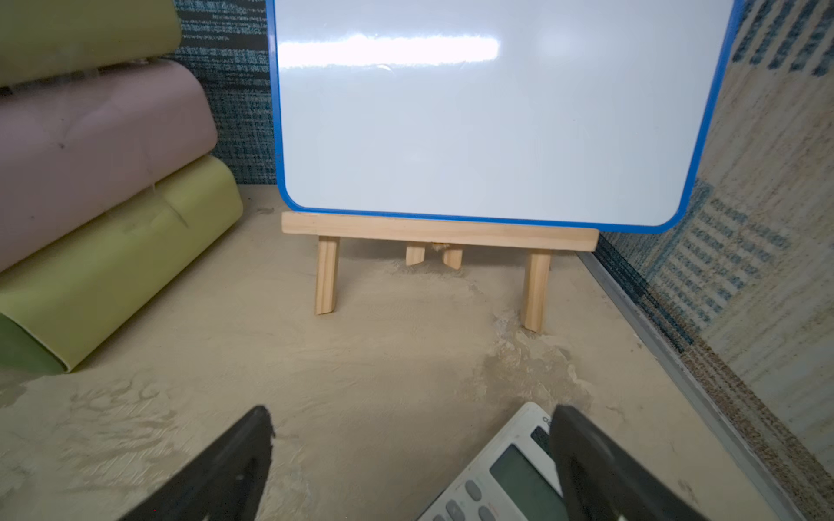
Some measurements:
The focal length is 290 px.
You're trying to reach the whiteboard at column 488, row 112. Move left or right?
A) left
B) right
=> B
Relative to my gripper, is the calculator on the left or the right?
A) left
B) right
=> B
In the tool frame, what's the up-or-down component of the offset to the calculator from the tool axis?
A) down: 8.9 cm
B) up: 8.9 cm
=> A
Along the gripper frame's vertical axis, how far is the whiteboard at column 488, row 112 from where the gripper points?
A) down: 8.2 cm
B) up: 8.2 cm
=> B
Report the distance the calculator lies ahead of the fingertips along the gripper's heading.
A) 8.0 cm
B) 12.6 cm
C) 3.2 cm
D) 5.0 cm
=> C
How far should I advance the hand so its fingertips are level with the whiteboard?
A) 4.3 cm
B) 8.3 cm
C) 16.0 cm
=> C
